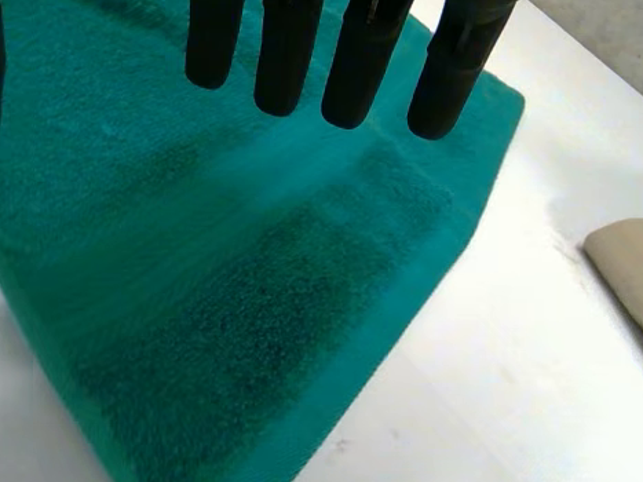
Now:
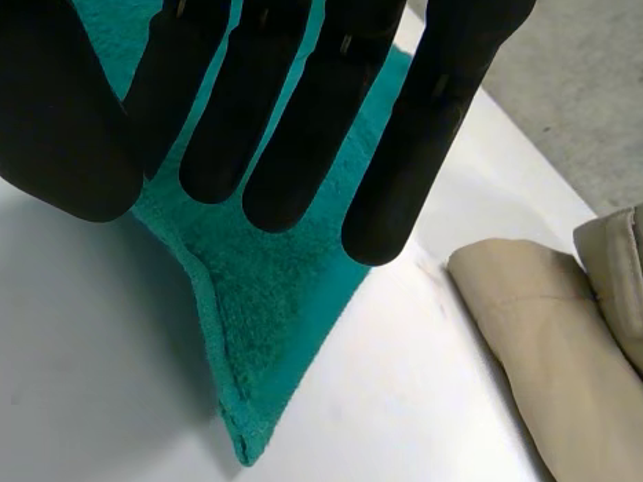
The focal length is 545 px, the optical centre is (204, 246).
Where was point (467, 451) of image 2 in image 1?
[616, 402]
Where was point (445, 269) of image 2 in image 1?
[581, 249]
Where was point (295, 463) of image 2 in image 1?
[478, 409]
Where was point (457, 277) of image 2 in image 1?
[594, 256]
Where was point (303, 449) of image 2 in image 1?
[482, 399]
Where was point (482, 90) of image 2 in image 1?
[603, 61]
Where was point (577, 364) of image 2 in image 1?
out of view
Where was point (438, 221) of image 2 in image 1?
[571, 206]
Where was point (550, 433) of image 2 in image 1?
out of view
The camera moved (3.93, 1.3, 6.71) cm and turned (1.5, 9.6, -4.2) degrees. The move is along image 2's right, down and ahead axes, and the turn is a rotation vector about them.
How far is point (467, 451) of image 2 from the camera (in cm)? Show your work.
In image 1: (616, 402)
Lens distortion: too large to triangulate
Depth by eye ≈ 20.4 cm
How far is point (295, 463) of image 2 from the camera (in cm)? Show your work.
In image 1: (478, 409)
Lens distortion: small
Without the rotation = (478, 409) rotated by (-1.5, -9.6, 4.2) degrees = (361, 429)
Disparity in x = 361 − 295 = 66 px
Pixels from centre = 361 − 204 = 157 px
Depth = (focal length × move right − pixels from centre × move ahead) ÷ disparity = (545 × 3.93 − 157 × 6.71) ÷ 66 = (2141.85 − 1053.47) ÷ 66 = 1088.38 ÷ 66 = 16.5 cm
